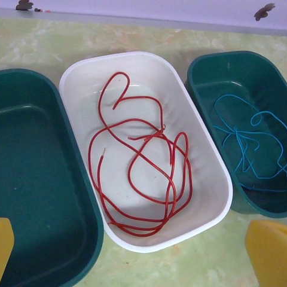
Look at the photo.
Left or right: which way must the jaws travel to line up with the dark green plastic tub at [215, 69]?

Right

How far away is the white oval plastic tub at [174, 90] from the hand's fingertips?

27.0 cm

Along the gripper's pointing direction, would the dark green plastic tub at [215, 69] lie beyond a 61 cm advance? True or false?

False

